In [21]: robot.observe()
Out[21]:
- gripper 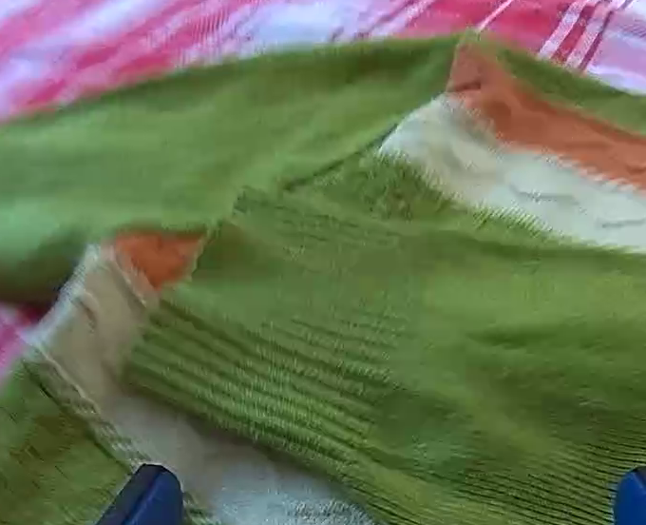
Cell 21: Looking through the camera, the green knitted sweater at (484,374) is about 12.4cm away.
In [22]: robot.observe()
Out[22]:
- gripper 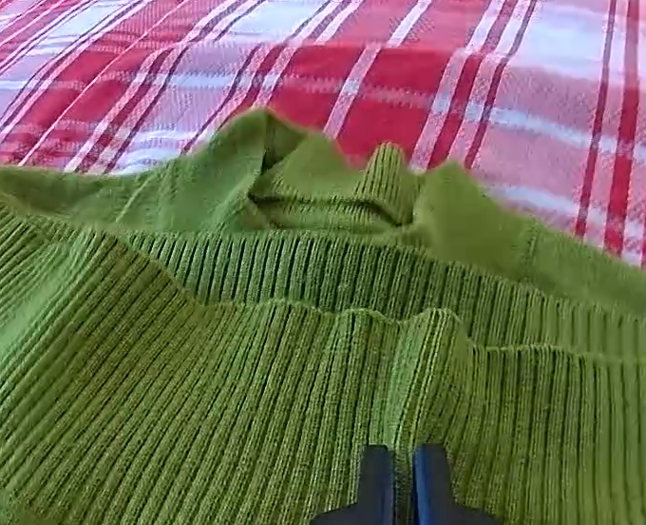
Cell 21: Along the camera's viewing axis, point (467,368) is 12.6cm out.
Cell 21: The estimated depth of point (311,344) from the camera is 14.1cm.
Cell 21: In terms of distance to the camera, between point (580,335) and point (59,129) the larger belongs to point (59,129).
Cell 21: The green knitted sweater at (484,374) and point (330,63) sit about 16.9cm from each other.
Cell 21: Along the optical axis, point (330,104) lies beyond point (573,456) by 12.3cm.
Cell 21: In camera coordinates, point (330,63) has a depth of 24.6cm.
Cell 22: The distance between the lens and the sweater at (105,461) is 13.3cm.
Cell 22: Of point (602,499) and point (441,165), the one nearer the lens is point (602,499).
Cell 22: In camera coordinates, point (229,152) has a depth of 21.3cm.
